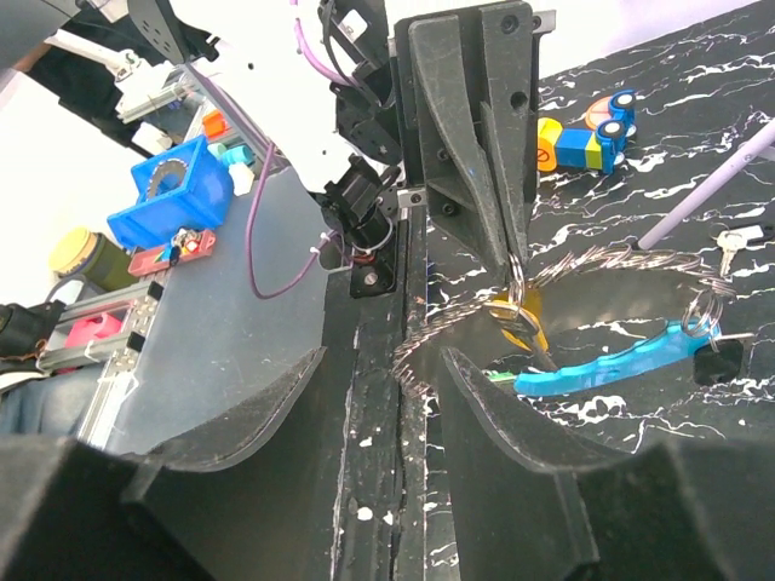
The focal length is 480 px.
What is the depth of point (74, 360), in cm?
88.4
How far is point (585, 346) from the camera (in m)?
0.492
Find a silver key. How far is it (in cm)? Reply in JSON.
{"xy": [730, 242], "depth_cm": 48.0}
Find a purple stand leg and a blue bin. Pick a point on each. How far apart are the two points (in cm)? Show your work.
Purple stand leg: at (715, 180), depth ≈ 40.8 cm
Blue bin: at (195, 205), depth ≈ 87.7 cm
Offset across the image ≈ 64.4 cm
Depth offset = 87.7 − 40.8 = 46.9 cm
Straight-line distance = √(offset across the image² + depth offset²) = √(64.4² + 46.9²) = 79.7 cm
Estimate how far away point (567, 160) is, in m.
0.605
